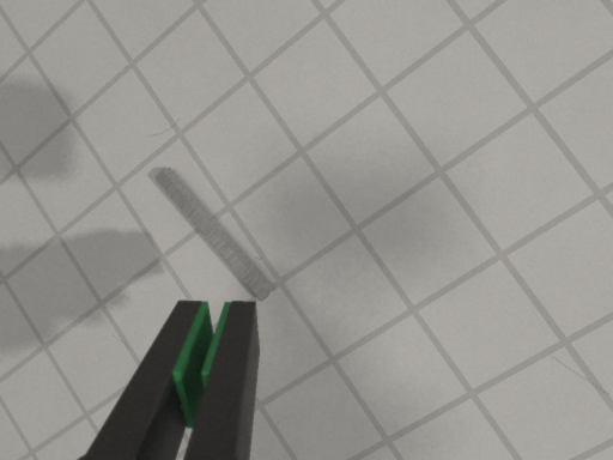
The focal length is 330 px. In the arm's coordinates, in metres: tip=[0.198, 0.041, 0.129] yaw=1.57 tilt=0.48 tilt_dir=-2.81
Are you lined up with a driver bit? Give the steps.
Driver bit: at (214, 234)
Where the gripper would land: (277, 283)
Error right in the picture ≈ -0.026 m
Error up in the picture ≈ 0.022 m
Picture right, in the arm's axes = (cos(yaw), sin(yaw)) = (cos(1.57), sin(1.57)) = (0.001, 1.000)
Picture up, in the arm's axes = (-sin(yaw), cos(yaw)) = (-1.000, 0.001)
Move = error right * picture right + error up * picture up = -0.026 * (0.001, 1.000) + 0.022 * (-1.000, 0.001) = (-0.022, -0.026) m
Goal = tip + move = (0.198, 0.041) + (-0.022, -0.026) = (0.176, 0.015) m
Length of the move = sqrt((-0.022)^2 + (-0.026)^2) = 0.034 m
Lined up (within 0.02 m)? 0.034 >= 0.02, so no
